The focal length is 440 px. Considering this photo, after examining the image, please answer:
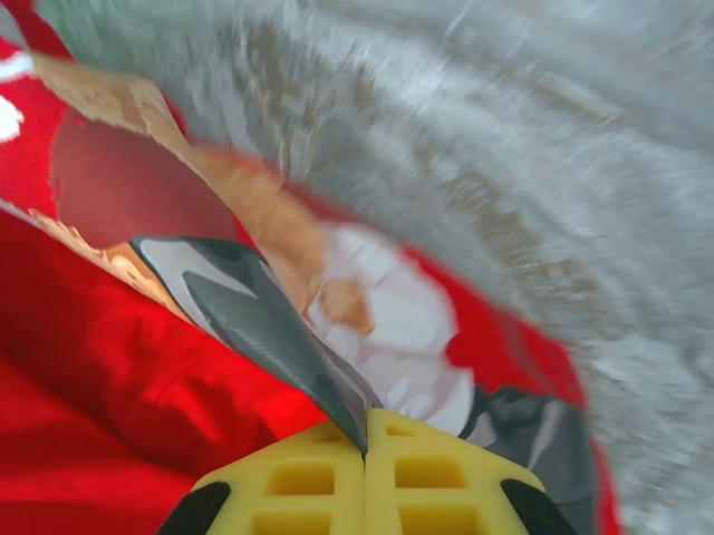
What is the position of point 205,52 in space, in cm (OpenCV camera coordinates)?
(-9.1, -12.8, 25.8)

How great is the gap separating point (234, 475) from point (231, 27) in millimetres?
270

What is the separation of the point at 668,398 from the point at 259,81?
0.28 meters

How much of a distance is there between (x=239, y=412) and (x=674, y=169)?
267 mm

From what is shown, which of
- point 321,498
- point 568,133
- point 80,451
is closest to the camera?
point 321,498

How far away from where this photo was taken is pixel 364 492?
0.06m

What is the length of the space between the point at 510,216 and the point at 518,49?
10.7cm

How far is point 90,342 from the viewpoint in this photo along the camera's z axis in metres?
0.20

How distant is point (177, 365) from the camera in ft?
0.67

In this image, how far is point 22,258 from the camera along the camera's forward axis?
0.679 feet

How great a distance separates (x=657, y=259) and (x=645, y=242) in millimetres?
11

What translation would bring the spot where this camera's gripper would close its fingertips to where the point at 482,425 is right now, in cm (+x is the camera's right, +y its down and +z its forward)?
(5.9, 4.1, 11.8)

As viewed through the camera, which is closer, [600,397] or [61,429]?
[61,429]

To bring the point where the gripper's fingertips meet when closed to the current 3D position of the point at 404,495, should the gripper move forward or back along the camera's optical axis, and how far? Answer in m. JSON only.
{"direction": "back", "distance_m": 0.033}

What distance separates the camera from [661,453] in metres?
0.21

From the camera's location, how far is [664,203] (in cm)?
23.9

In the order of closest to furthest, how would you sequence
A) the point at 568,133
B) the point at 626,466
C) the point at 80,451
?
1. the point at 80,451
2. the point at 626,466
3. the point at 568,133

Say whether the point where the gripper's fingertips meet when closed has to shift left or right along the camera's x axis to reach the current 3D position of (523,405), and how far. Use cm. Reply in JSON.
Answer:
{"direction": "right", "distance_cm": 8.1}

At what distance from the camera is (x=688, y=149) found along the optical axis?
246mm

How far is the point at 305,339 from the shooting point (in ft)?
0.24

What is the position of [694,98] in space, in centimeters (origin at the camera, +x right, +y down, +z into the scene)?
(19.7, -10.0, 25.3)

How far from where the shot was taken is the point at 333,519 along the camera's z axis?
0.183 feet

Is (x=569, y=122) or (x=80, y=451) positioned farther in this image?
(x=569, y=122)

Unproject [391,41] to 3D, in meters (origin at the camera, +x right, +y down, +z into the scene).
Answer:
(0.020, -0.136, 0.260)

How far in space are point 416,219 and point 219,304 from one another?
0.584 ft

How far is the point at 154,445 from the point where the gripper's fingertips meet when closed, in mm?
139

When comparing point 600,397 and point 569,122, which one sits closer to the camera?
point 600,397
